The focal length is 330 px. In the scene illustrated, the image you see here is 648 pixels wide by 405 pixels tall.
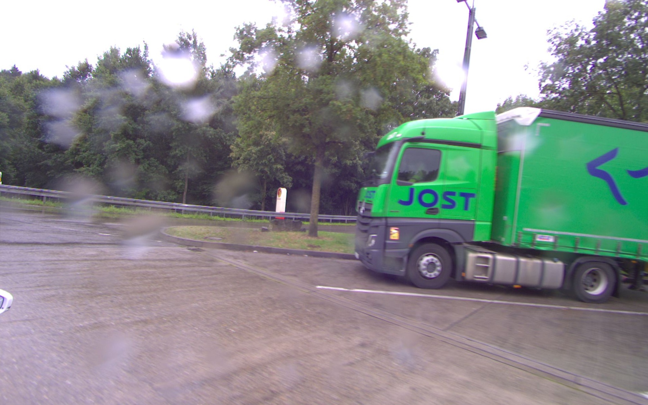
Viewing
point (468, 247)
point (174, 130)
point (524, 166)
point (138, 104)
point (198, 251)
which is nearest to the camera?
point (524, 166)

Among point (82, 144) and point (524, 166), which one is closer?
point (524, 166)

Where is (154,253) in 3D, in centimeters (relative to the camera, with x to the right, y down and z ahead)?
(-402, 94, 782)

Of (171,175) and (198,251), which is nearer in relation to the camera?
(198,251)

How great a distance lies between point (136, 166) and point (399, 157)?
3084cm

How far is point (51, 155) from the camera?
33.5m

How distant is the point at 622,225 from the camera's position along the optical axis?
24.5 feet

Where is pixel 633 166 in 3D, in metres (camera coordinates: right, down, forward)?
(6.85, -0.95, 7.40)

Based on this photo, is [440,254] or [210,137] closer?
[440,254]

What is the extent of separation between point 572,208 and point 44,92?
4397cm

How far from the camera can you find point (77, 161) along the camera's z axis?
106ft

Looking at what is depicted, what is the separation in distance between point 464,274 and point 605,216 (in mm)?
3431

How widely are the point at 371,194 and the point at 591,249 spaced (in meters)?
5.05

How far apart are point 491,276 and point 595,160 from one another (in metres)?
3.35

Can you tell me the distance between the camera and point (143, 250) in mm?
7974

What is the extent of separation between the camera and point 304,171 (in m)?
28.9

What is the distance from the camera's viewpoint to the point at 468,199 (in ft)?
23.5

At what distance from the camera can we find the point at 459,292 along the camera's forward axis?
7.22 metres

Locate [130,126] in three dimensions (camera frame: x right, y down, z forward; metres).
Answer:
(-16.66, -6.98, 28.41)

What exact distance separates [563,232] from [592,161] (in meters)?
1.63

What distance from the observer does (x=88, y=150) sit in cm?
3124

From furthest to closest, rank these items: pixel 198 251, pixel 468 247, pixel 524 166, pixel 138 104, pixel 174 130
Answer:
pixel 138 104, pixel 174 130, pixel 198 251, pixel 468 247, pixel 524 166

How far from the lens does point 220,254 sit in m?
8.72
